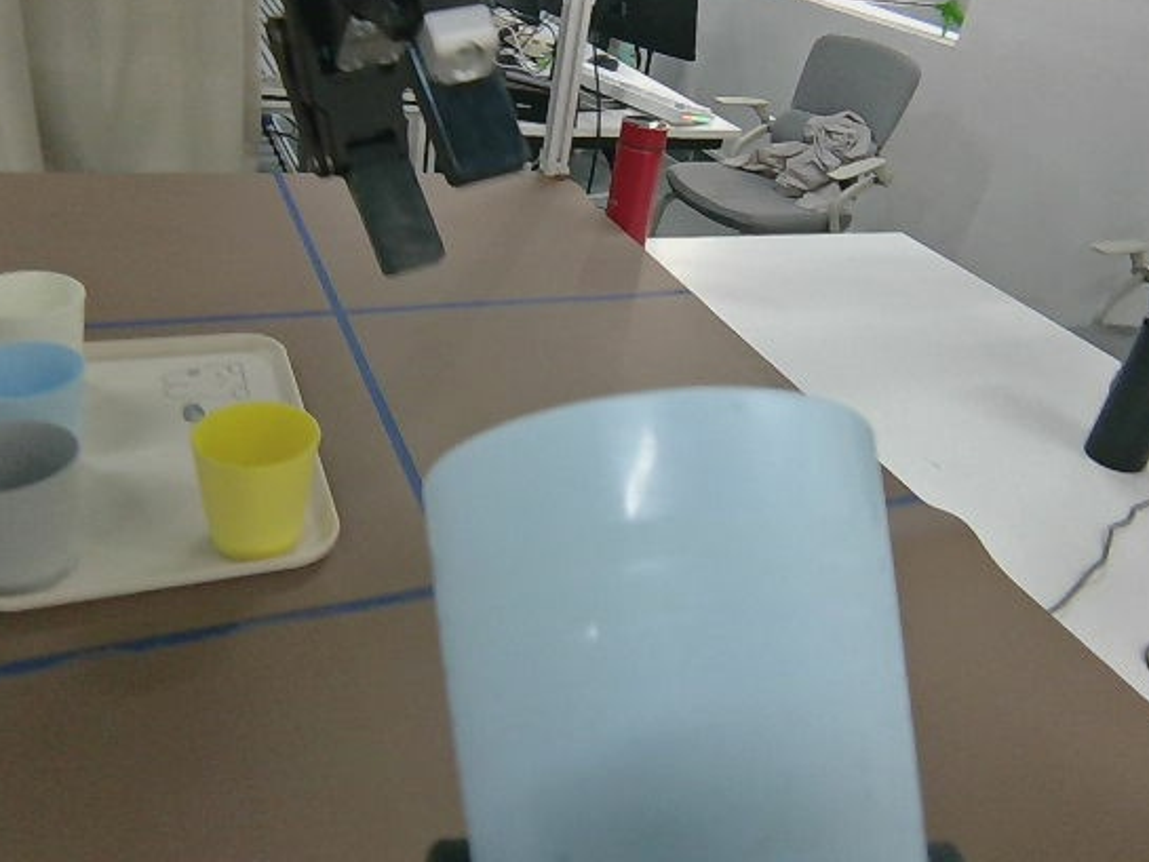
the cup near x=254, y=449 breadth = 0.07 m
